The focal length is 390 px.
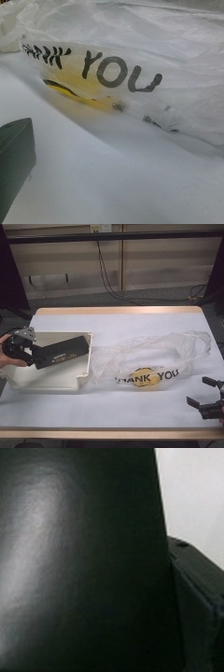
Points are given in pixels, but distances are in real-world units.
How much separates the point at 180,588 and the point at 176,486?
12.0 cm

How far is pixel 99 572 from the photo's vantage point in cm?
9.0

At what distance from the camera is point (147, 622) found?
3.52 inches

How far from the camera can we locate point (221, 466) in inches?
8.15

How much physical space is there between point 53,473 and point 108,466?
0.014m

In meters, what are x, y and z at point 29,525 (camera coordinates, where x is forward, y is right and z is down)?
(0.090, -0.019, -0.008)

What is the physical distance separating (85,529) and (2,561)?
0.021 metres

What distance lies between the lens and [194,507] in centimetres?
20.2

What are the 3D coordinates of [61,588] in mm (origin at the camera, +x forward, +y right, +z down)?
(87, -11, 6)

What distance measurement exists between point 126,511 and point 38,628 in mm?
35

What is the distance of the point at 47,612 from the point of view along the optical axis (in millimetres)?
85

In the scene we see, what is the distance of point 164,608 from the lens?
91 millimetres

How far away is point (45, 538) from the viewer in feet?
0.294

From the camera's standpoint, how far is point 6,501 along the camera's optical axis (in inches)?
3.56

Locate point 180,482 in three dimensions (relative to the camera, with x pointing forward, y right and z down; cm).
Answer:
(20.2, 3.2, -3.8)

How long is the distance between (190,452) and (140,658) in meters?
0.144

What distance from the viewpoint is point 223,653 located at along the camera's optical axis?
8.0 cm
